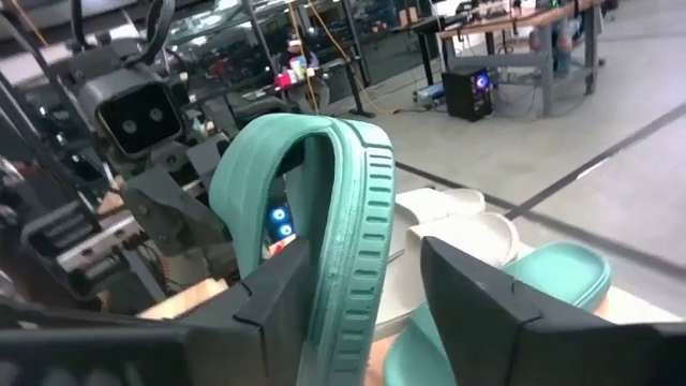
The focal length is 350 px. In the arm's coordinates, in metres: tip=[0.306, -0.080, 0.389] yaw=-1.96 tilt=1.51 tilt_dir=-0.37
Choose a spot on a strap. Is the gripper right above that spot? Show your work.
Strap: pixel (341, 186)
Going straight down, the gripper lands at: (374, 248)
Gap right in the picture: about -0.004 m
Gap up in the picture: about 0.005 m
Picture right, in the arm's axes = (cos(yaw), sin(yaw)) = (cos(-1.96), sin(-1.96)) = (-0.379, -0.925)
Picture up, in the arm's axes = (-sin(yaw), cos(yaw)) = (0.925, -0.379)
Move = gap right * picture right + gap up * picture up = -0.004 * (-0.379, -0.925) + 0.005 * (0.925, -0.379) = (0.006, 0.002) m
New position = tip + move = (0.306, -0.080) + (0.006, 0.002) = (0.312, -0.078) m
Distance to move = sqrt(0.006^2 + 0.002^2) = 0.006 m
Lined up (within 0.02 m)? 0.006 < 0.02, so yes
